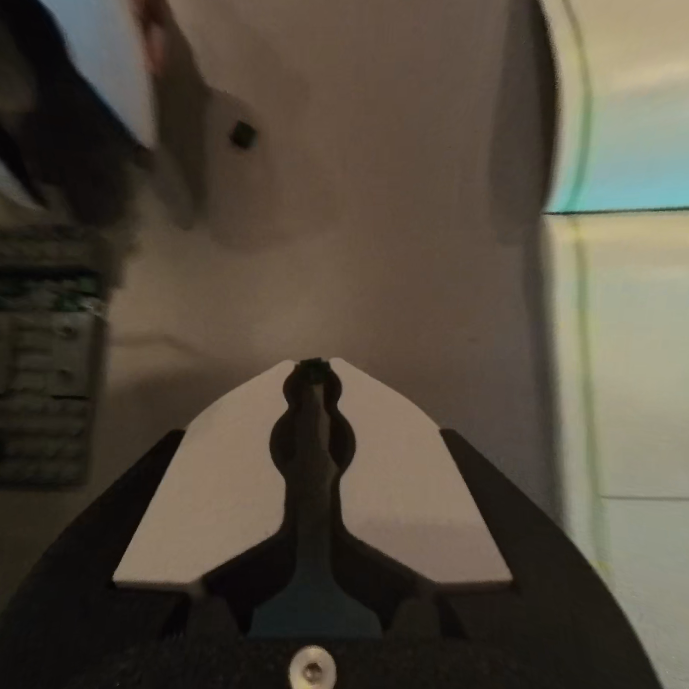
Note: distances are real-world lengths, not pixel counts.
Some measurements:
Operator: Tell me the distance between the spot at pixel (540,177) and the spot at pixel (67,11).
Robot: about 16.1 centimeters
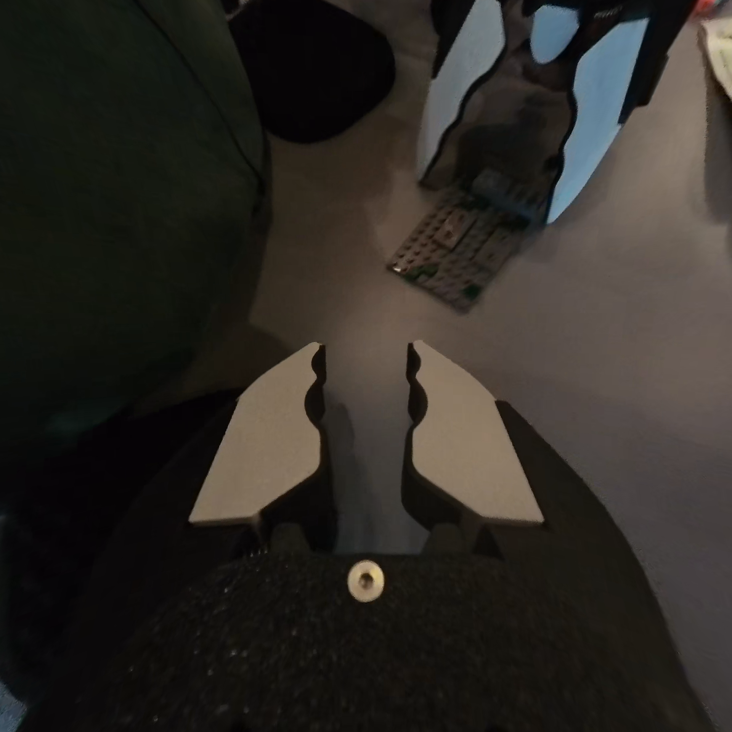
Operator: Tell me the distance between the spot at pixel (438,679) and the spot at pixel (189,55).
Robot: about 27.1 centimeters
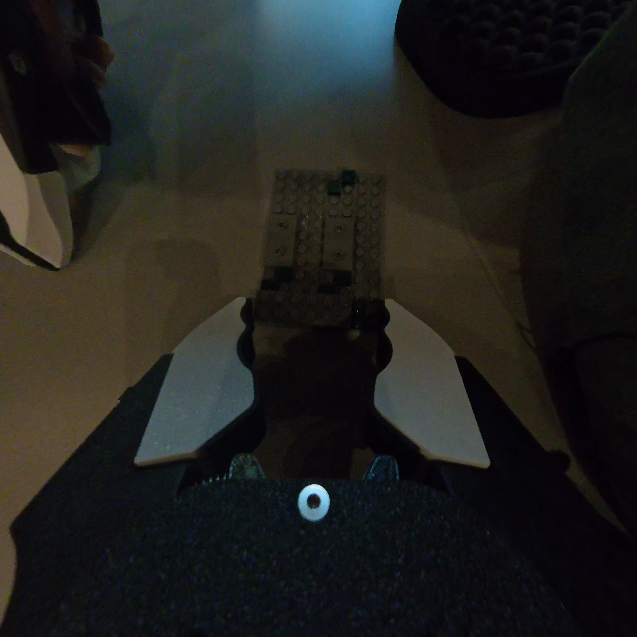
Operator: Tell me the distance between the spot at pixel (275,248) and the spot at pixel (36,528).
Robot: about 17.3 centimeters
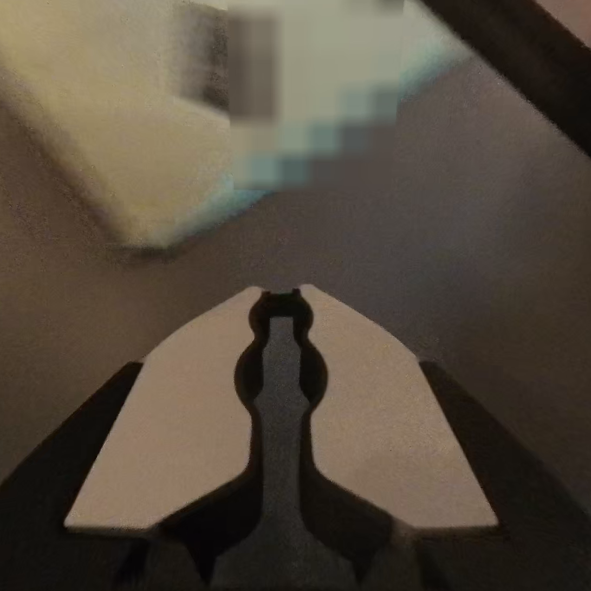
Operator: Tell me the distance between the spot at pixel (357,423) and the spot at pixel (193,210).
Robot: about 12.8 centimeters
